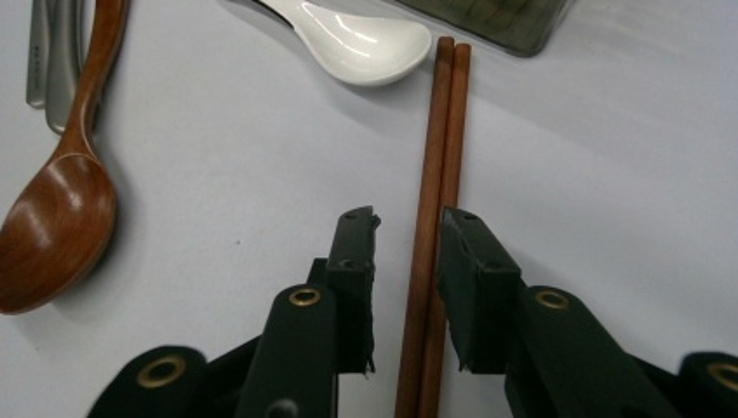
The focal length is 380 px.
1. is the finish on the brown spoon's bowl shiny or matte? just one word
shiny
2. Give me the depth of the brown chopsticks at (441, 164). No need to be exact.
153 millimetres
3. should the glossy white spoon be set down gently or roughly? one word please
gently
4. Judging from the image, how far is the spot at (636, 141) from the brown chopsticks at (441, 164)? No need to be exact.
80 millimetres
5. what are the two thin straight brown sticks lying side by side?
they're a pair of chopsticks.
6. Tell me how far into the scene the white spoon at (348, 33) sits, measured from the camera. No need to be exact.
171 millimetres
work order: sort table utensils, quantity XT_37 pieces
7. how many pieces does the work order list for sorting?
the work order lists XT_37 pieces.
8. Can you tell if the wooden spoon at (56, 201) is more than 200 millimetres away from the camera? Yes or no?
no
